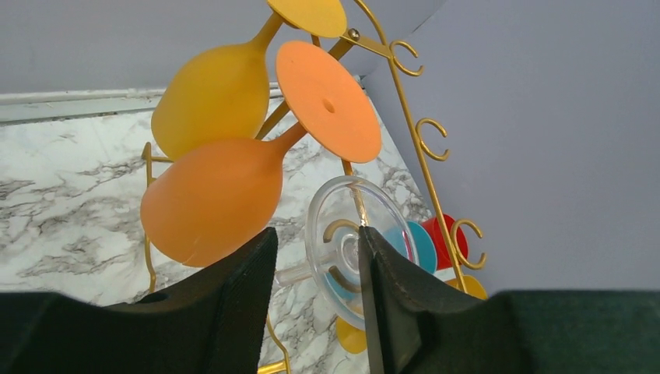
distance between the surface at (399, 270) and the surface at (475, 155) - 28.1 inches
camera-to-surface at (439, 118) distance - 30.3 inches
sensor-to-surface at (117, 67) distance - 16.9 inches
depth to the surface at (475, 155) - 28.9 inches
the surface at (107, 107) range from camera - 17.5 inches
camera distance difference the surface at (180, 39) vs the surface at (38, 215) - 2.9 inches
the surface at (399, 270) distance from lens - 3.6 inches
